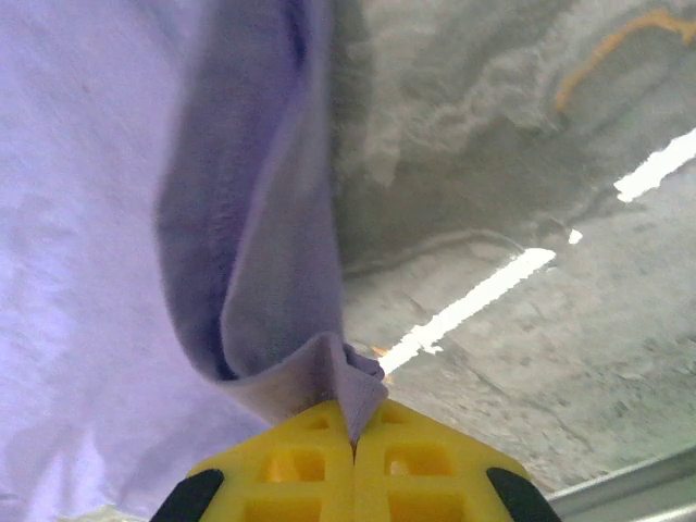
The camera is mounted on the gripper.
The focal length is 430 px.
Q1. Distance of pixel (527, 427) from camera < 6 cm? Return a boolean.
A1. false

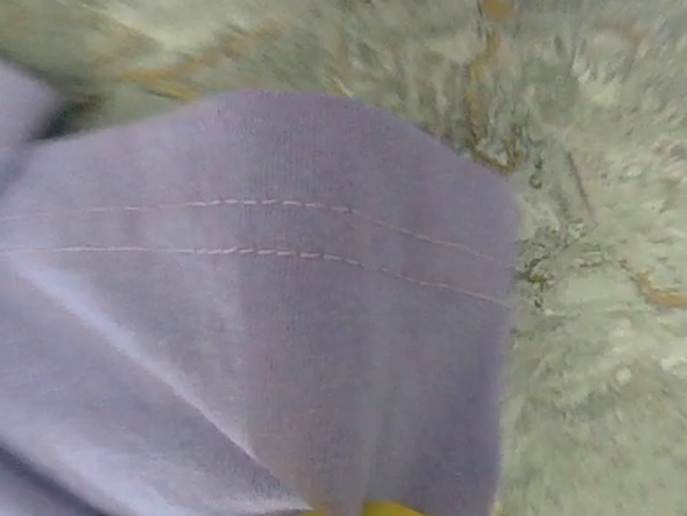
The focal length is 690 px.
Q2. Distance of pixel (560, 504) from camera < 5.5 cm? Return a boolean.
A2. false

